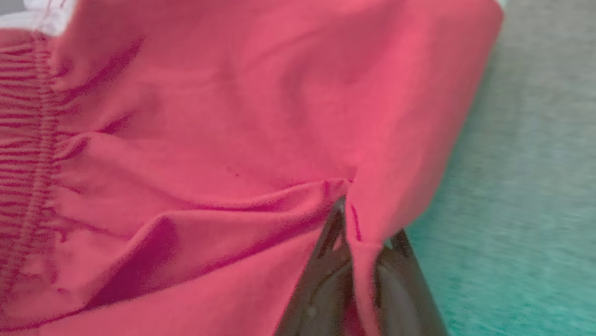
proximity winner the point at (455,40) vs the point at (129,275): The point at (455,40)
the point at (145,132) behind the point at (496,207) (depth): 38 millimeters
line length the point at (531,284) to the point at (129,275): 118 millimeters
the point at (531,284) depth: 81 millimeters
the point at (538,21) depth: 96 millimeters
the point at (395,168) distance from lens: 82 millimeters
